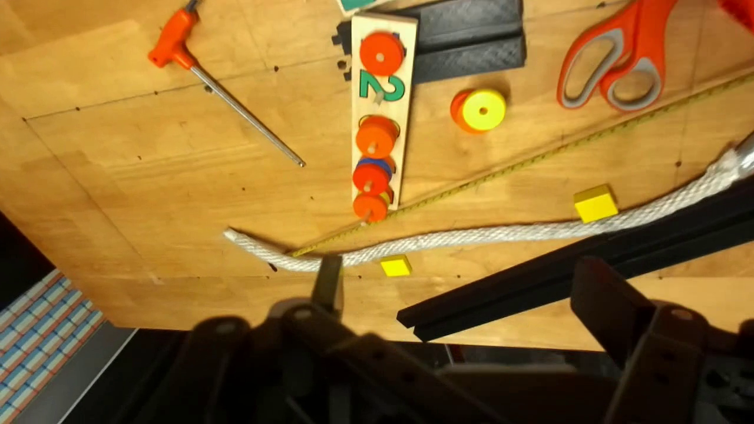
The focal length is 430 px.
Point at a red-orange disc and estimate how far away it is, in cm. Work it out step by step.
Location: (382, 54)
Edges: (359, 53), (404, 53)
Span in the image = 404 - 359 = 45 px
Real span ≈ 3.8 cm
Depth = focal length × real span / span in the image = 430 × 3.8 / 45 = 36.3 cm
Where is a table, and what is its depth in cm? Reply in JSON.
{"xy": [176, 176], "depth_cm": 56.6}
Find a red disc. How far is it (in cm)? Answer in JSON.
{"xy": [371, 178], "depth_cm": 42.5}
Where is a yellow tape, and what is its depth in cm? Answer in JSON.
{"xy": [507, 170], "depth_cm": 42.8}
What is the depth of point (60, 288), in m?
1.06
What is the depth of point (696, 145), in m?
0.38
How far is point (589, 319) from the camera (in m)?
0.15
